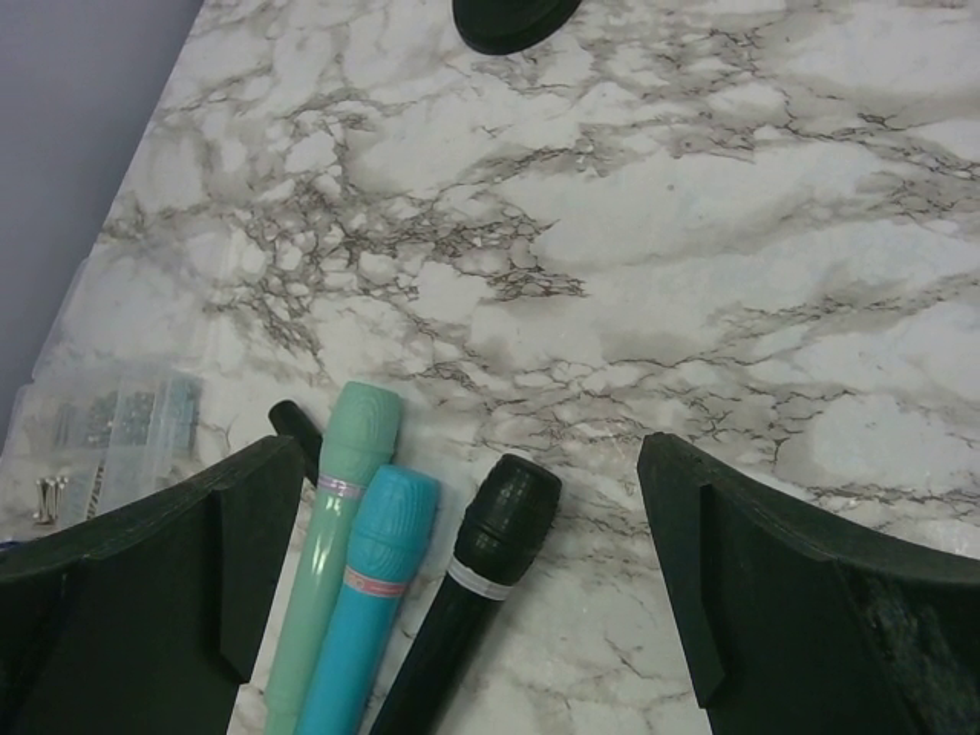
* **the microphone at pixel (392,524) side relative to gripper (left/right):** Left
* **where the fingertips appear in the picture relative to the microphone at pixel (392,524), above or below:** Above
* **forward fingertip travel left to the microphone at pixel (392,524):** 7.0 cm
